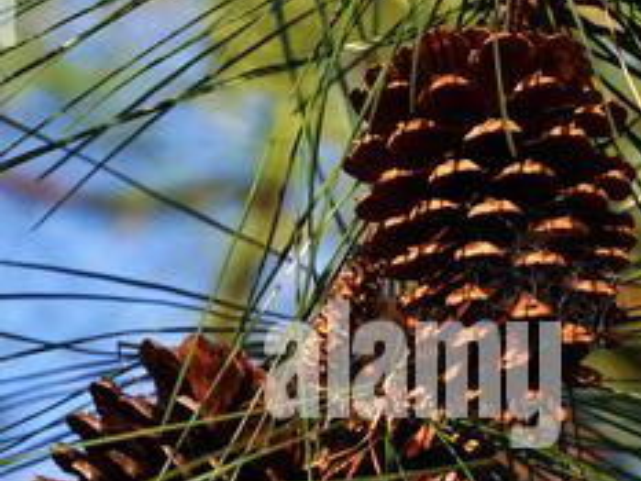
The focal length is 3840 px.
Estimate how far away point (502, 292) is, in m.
1.069
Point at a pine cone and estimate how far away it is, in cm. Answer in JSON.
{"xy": [496, 185], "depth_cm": 107.9}
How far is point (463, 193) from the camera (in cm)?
108.1
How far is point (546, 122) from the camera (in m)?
1.080
